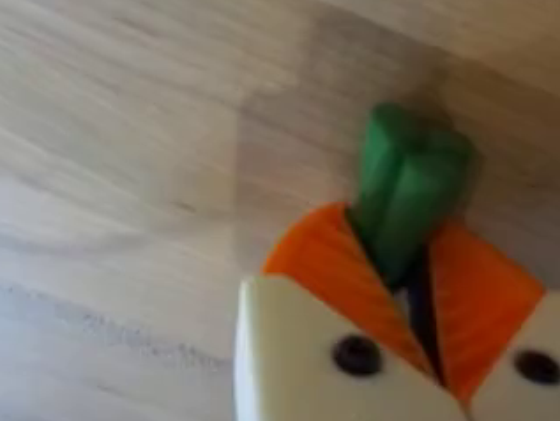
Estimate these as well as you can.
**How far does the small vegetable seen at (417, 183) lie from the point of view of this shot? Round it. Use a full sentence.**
The small vegetable seen at (417, 183) sits 18 centimetres from the camera.

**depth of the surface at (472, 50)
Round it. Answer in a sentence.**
The distance from the camera to the surface at (472, 50) comes out to 17 centimetres.

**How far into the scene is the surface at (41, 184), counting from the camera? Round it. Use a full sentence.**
Relative to the camera, the surface at (41, 184) sits at a depth of 20 centimetres.

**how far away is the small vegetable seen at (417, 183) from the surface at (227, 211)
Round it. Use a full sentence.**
The distance of the surface at (227, 211) from the small vegetable seen at (417, 183) is about 6 centimetres.

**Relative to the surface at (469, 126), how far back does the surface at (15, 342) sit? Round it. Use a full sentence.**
Measured from the camera, the surface at (15, 342) sits behind the surface at (469, 126) by 7 centimetres.

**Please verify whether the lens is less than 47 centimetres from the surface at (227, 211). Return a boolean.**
True

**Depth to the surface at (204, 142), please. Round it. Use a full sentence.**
Measured from the camera, the surface at (204, 142) is 19 centimetres away.

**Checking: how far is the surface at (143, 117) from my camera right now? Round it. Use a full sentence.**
In camera coordinates, the surface at (143, 117) has a depth of 19 centimetres.

